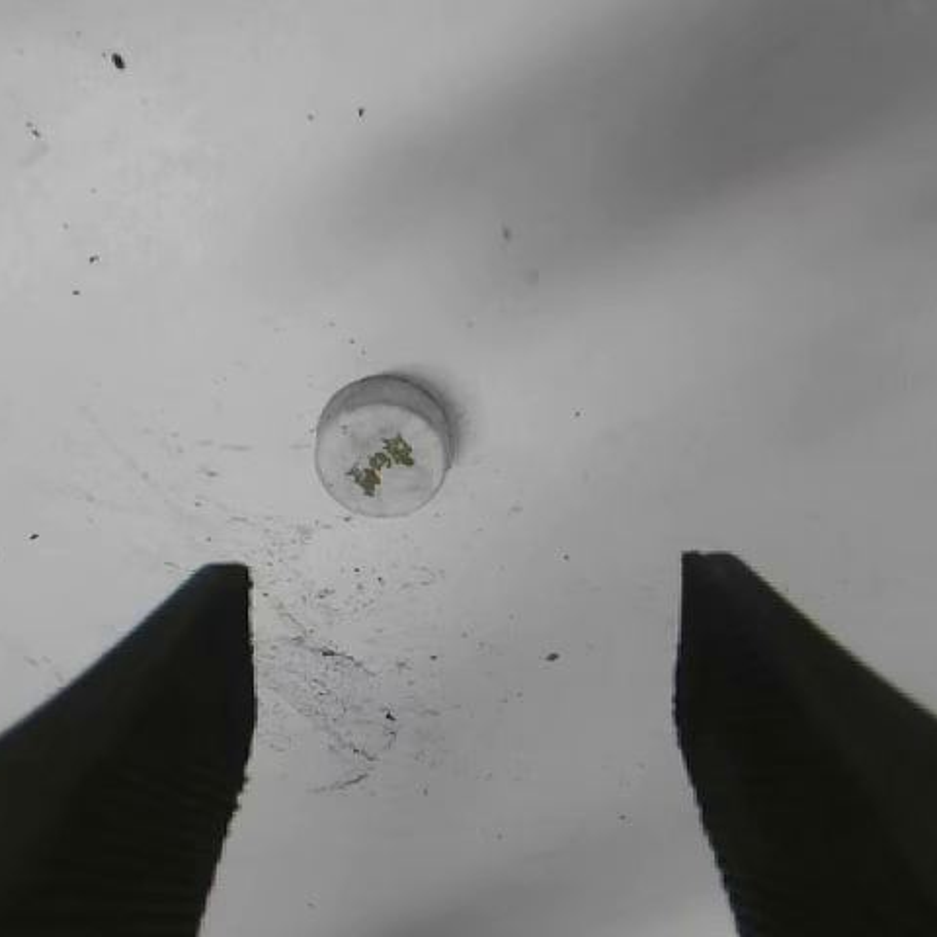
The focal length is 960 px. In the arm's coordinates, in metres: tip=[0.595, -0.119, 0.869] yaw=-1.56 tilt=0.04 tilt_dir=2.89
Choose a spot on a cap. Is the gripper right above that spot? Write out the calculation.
Cap: at (385, 442)
Where the gripper would land: (468, 354)
Error right in the picture ≈ -0.017 m
Error up in the picture ≈ -0.015 m
Picture right, in the arm's axes = (cos(yaw), sin(yaw)) = (cos(-1.56), sin(-1.56)) = (0.011, -1.000)
Picture up, in the arm's axes = (-sin(yaw), cos(yaw)) = (1.000, 0.011)
Move = error right × picture right + error up × picture up = -0.017 × (0.011, -1.000) + (-0.015) × (1.000, 0.011) = (-0.015, 0.017) m
New position = tip + move = (0.595, -0.119) + (-0.015, 0.017) = (0.580, -0.102) m
Length of the move = √((-0.015)² + 0.017²) = 0.023 m
Lined up (within 0.02 m)? 0.023 ≥ 0.02, so no
